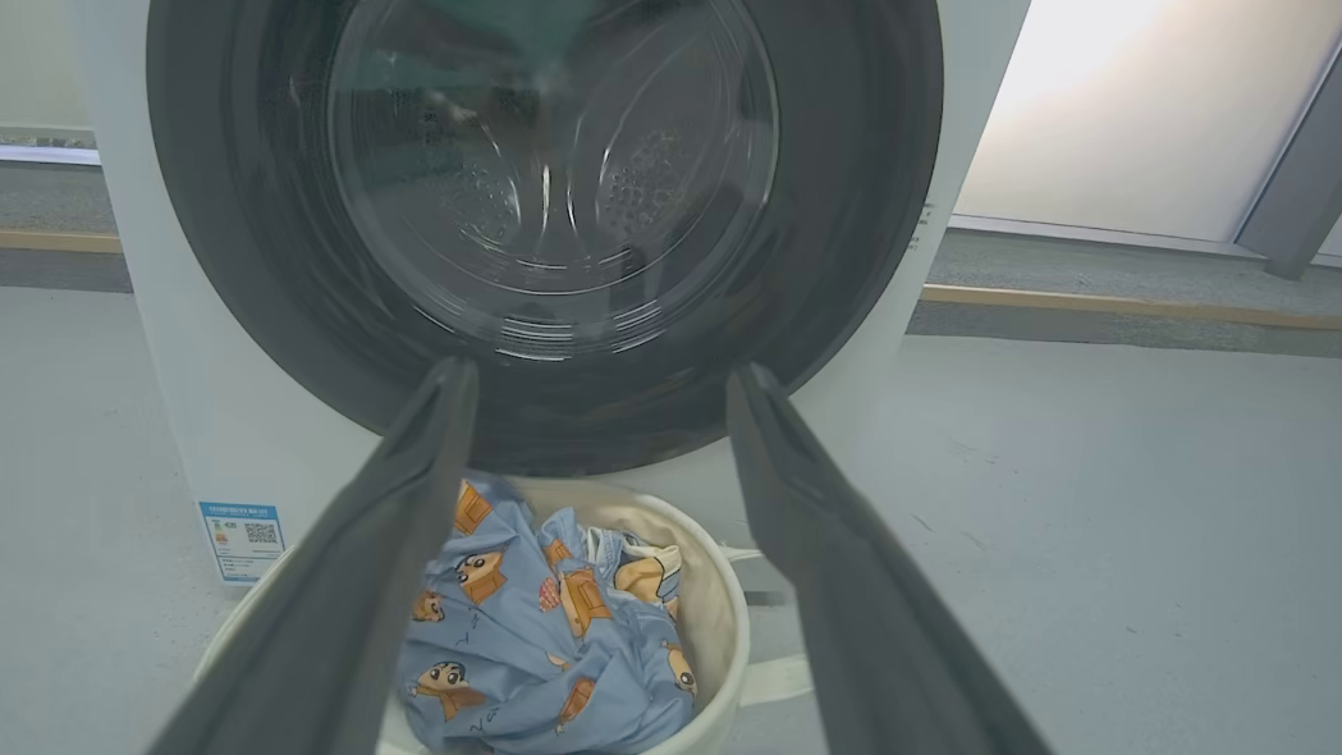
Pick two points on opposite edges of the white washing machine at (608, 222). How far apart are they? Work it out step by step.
Actual size: about 58.3 cm
Opposite edges: (117, 222), (943, 222)
Apparent size = 943 - 117 = 826 px
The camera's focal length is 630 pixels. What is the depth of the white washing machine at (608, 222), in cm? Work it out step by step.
Depth = focal length * actual size / apparent size = 630 * 58.3 / 826 = 44.5 cm
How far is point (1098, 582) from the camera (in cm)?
76.8
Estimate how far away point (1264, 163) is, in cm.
148.2
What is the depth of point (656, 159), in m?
0.45
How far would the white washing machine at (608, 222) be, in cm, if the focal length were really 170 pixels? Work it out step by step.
Depth = focal length * actual size / apparent size = 170 * 58.3 / 826 = 12.0 cm
